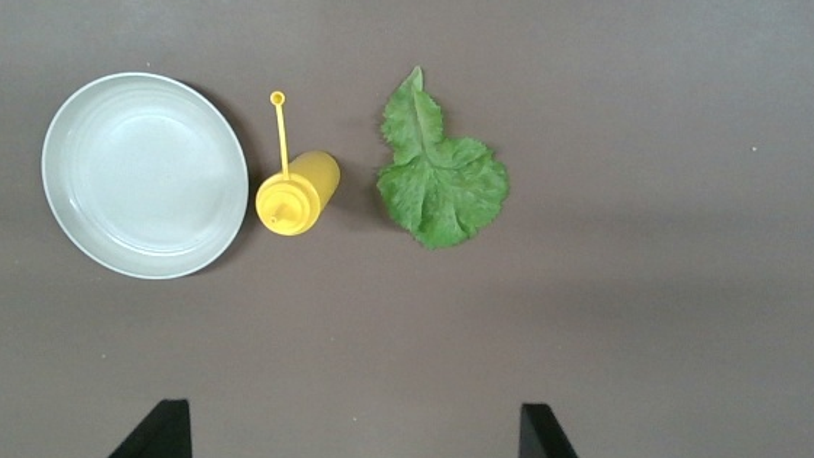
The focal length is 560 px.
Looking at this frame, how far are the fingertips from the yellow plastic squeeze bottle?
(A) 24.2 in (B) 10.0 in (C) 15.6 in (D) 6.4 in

B

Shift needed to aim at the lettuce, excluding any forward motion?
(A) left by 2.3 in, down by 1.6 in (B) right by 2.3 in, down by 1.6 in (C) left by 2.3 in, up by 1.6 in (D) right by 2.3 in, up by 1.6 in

D

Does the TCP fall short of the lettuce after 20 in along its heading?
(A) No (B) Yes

A

